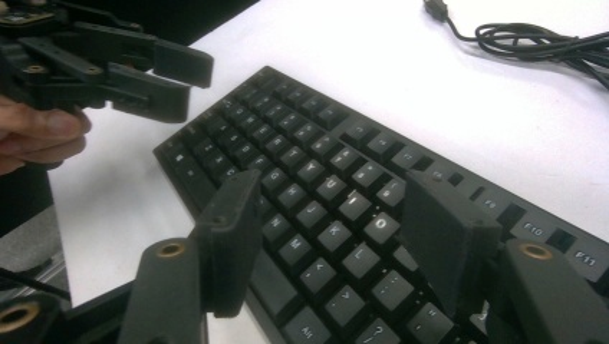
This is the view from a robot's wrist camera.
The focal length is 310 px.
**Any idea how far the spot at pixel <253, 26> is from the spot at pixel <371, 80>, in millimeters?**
216 millimeters.

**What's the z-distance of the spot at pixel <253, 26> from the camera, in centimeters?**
40 centimeters.

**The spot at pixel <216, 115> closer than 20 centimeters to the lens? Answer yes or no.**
No.

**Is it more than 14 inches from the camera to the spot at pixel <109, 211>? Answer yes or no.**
No.

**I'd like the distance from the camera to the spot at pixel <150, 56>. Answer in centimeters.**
22 centimeters.

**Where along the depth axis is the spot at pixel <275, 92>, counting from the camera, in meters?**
0.25 meters.

